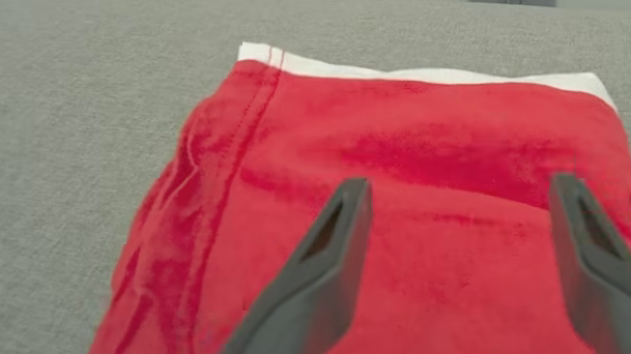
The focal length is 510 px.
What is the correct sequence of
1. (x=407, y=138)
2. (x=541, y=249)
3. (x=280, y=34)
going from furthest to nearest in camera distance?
(x=280, y=34) > (x=407, y=138) > (x=541, y=249)

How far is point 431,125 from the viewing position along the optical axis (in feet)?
0.569

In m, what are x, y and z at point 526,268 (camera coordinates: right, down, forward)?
(0.062, 0.028, 0.144)

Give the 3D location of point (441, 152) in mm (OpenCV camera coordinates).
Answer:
(43, -8, 171)

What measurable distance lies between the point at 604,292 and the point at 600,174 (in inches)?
3.83

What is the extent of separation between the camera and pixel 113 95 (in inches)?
12.45

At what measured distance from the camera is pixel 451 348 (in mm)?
140

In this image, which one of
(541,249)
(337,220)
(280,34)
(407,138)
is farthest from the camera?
(280,34)

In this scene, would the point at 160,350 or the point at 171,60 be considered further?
the point at 171,60

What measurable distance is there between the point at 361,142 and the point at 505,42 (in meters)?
0.147

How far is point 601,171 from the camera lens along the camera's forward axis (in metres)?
0.153

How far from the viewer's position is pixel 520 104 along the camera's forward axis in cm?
17.2

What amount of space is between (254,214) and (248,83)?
61 millimetres

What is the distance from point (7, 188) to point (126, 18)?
0.540 feet

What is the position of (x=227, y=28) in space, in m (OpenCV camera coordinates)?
(-0.056, -0.098, 0.352)

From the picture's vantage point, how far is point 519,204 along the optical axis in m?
0.156

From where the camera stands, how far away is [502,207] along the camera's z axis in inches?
6.13

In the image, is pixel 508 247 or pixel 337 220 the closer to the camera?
pixel 337 220

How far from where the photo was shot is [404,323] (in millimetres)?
148

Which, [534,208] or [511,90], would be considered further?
[511,90]

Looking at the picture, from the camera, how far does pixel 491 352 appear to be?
0.448 ft

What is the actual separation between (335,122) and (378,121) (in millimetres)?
17

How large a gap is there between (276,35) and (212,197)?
0.585 ft
